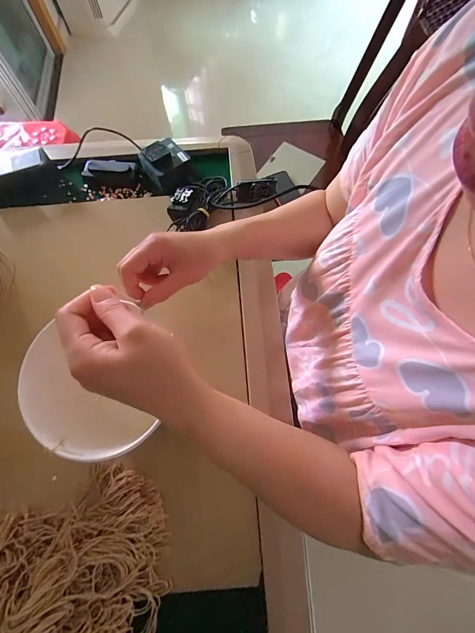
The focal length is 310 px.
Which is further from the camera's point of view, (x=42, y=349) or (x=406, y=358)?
(x=42, y=349)

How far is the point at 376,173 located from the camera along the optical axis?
29.8 centimetres

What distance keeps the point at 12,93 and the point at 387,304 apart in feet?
8.05

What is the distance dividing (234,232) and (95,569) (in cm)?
40.9

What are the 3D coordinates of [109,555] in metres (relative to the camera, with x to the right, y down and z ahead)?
(-0.143, 0.267, 0.341)

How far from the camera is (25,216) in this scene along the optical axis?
56.2 cm

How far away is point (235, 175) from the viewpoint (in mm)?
618

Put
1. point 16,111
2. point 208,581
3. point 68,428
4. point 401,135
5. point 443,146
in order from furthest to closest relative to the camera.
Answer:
point 16,111 > point 208,581 > point 68,428 > point 401,135 > point 443,146

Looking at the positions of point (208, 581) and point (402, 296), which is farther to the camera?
point (208, 581)

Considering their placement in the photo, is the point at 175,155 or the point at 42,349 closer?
the point at 42,349

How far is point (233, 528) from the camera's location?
1.265 ft

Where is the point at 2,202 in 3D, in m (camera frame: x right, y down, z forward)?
(-0.433, -0.209, 0.562)

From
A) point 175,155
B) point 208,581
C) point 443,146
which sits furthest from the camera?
point 175,155

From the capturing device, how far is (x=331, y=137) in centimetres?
114.7

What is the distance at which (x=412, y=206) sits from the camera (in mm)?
249

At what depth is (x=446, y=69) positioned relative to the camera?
22.8 cm

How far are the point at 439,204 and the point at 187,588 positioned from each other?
0.47 m

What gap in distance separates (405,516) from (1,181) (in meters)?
0.74

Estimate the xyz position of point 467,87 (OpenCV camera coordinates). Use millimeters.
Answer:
(164, -163, 218)

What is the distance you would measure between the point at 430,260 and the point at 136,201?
1.704 ft

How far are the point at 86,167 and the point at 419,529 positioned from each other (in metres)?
0.70

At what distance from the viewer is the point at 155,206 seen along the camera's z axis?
0.59 meters

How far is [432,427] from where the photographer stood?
0.23 metres
